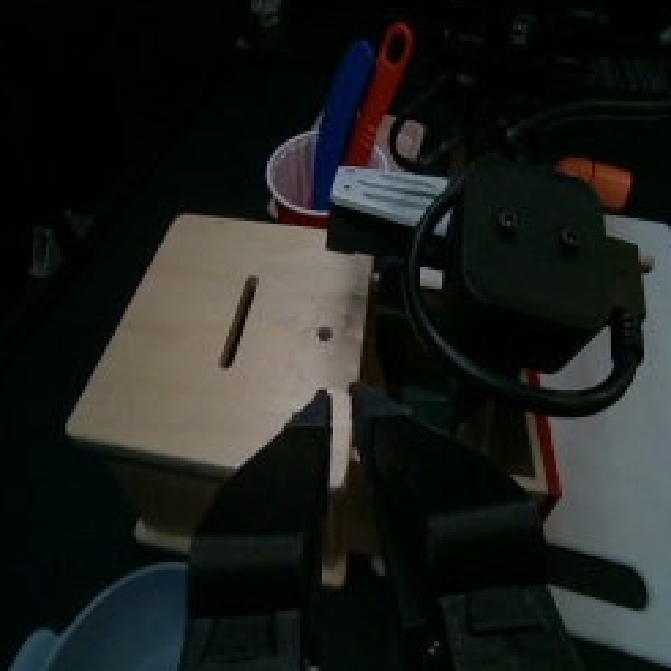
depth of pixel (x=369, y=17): 709 mm
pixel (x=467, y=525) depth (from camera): 72 mm
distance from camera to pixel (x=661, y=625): 238 mm
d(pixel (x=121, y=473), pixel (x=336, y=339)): 130 mm
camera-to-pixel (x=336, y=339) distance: 238 mm
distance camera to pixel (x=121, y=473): 232 mm
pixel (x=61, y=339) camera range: 370 mm
